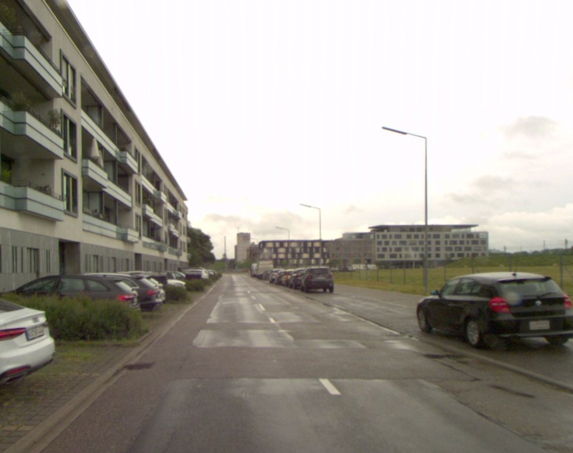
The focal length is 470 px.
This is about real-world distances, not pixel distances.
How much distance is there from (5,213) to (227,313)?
1113cm

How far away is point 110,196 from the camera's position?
1543 inches

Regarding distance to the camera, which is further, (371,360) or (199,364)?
(371,360)

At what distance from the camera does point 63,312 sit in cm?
960

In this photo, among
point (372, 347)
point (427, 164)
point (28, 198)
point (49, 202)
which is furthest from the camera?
point (427, 164)

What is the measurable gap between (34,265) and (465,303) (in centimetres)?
2074

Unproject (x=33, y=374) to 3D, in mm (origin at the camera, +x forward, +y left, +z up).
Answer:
(5336, 3126, -1803)

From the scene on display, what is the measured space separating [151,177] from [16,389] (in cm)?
5627

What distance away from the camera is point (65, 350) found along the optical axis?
29.8ft

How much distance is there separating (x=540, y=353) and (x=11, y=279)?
20156mm

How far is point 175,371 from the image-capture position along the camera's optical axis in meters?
7.49

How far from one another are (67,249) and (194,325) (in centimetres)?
1989

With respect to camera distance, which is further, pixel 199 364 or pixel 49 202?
pixel 49 202

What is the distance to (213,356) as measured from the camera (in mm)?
8717

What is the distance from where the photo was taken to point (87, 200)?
36.7 m

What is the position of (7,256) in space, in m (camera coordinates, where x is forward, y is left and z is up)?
(19.61, 12.43, -1.31)

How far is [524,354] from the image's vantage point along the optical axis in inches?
368

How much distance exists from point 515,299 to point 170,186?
71816 millimetres

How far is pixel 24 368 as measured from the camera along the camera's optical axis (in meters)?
5.15

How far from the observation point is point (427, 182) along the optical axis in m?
26.3

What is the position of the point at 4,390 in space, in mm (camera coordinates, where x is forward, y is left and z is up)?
(4860, 3199, -1840)

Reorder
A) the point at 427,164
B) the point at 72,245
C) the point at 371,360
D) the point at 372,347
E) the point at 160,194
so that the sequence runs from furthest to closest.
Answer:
the point at 160,194, the point at 72,245, the point at 427,164, the point at 372,347, the point at 371,360
